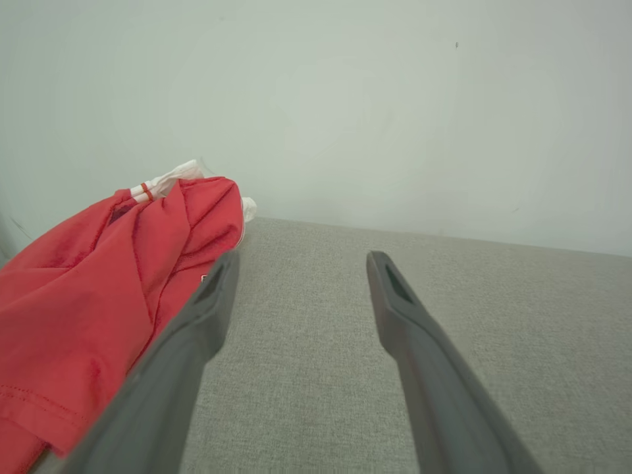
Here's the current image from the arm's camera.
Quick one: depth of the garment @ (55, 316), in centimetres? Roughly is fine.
About 17 cm.

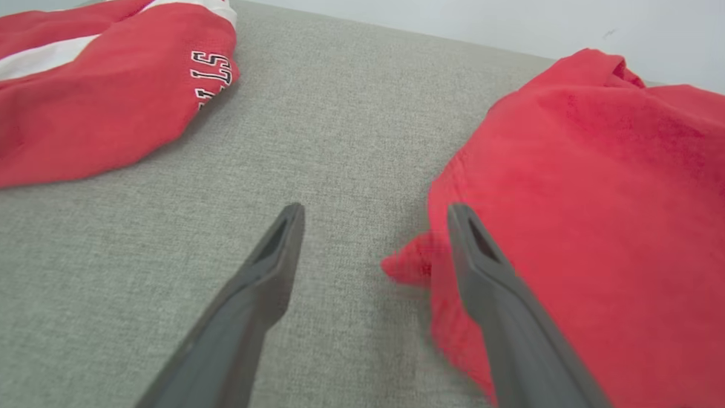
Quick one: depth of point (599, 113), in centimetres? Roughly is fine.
About 16 cm.

